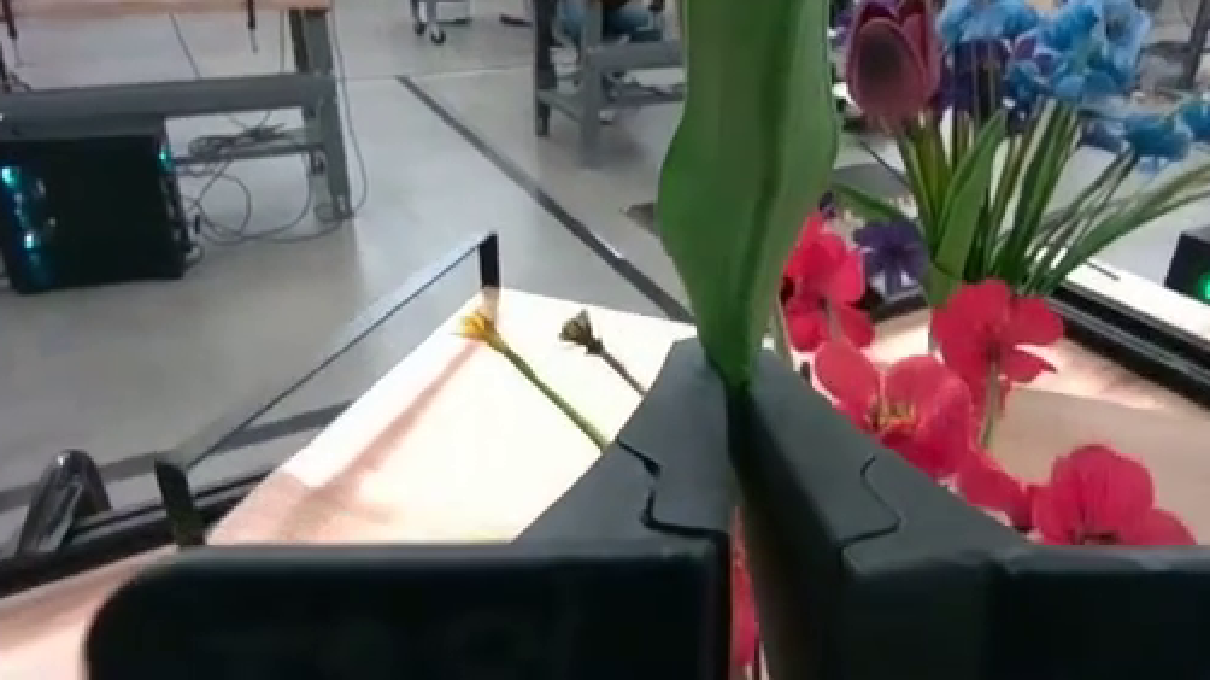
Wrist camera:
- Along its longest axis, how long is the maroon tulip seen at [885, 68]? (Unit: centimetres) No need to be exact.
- Approximately 4cm
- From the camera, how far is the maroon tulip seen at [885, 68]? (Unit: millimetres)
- Approximately 295mm
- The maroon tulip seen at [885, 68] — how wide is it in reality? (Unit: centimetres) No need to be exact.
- Approximately 3cm
